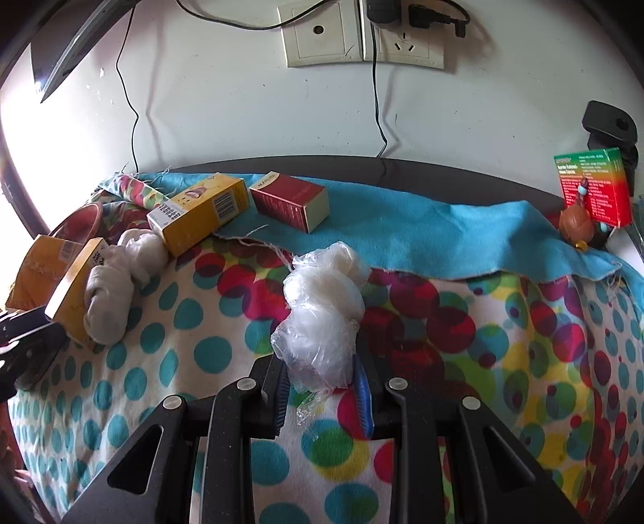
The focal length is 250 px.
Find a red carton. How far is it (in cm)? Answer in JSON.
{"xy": [298, 202], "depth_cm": 17.1}
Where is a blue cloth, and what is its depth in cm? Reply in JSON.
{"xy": [403, 231], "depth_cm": 17.7}
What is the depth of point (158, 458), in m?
0.041
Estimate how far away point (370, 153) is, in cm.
27.2
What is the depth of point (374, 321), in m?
0.135
